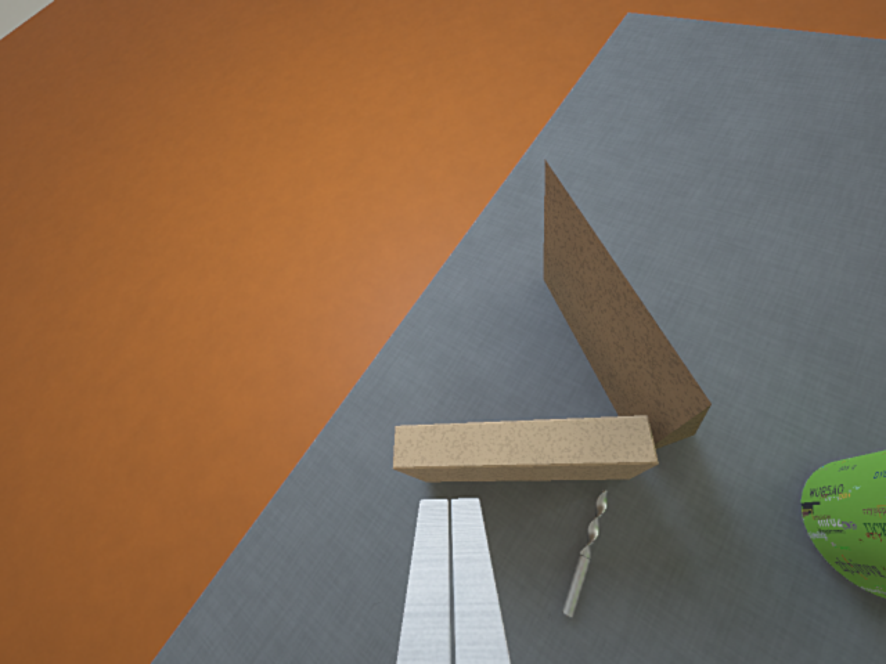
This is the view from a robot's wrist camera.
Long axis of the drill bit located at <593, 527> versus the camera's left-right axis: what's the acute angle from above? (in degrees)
64
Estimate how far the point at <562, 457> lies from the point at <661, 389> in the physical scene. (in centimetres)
4.4
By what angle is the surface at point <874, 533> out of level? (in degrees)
90
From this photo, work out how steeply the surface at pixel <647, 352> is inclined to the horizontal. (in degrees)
90
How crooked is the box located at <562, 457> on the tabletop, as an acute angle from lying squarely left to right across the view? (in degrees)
0
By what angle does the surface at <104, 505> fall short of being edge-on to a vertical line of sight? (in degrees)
90
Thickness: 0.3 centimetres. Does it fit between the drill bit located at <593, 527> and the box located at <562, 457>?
yes
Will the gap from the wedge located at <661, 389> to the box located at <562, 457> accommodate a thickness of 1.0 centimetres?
no
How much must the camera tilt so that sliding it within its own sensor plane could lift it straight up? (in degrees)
61
